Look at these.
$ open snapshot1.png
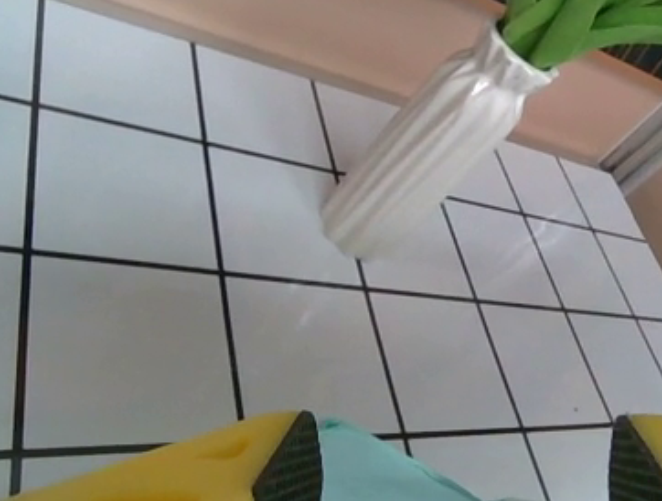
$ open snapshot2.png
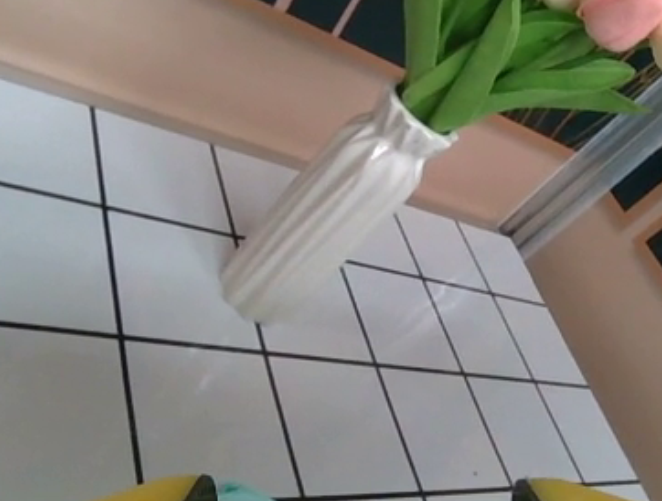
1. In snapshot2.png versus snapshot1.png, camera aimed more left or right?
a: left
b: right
b
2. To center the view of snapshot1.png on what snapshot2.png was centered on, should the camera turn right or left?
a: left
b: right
b
